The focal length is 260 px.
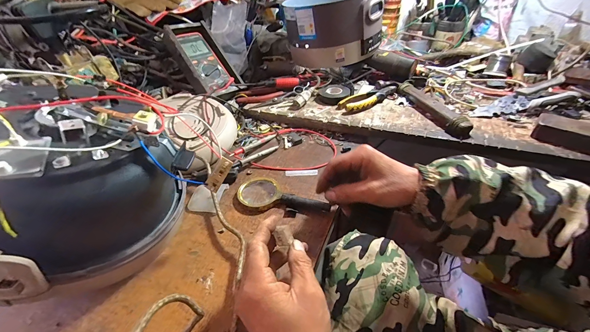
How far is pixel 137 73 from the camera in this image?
0.637 meters

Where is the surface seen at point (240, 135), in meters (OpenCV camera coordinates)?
(-0.116, -0.064, 0.551)

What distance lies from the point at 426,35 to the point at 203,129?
75.1 cm

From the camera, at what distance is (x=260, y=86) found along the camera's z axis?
64.9cm

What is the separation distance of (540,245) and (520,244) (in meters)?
0.020

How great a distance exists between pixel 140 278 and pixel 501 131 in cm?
63.8

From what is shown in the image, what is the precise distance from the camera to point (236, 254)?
0.339 metres

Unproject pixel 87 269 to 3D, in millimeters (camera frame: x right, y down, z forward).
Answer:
(-215, 107, 268)

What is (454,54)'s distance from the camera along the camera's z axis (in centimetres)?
71.9

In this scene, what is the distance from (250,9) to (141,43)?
0.307 m

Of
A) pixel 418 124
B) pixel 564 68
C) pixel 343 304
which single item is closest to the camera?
pixel 343 304

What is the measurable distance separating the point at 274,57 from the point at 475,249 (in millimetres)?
693

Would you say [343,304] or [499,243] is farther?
[343,304]

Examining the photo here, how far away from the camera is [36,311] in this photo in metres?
0.289

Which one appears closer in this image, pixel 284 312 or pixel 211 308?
pixel 284 312

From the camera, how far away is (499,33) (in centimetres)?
74.1

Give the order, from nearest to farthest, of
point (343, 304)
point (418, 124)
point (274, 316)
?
point (274, 316) → point (343, 304) → point (418, 124)

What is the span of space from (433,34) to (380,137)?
1.726 ft

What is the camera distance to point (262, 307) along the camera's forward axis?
21.8cm

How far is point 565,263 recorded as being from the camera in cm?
28.9

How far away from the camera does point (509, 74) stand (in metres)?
0.643

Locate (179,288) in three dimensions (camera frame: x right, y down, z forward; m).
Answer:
(-0.136, 0.145, 0.305)

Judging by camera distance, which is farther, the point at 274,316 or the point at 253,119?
the point at 253,119
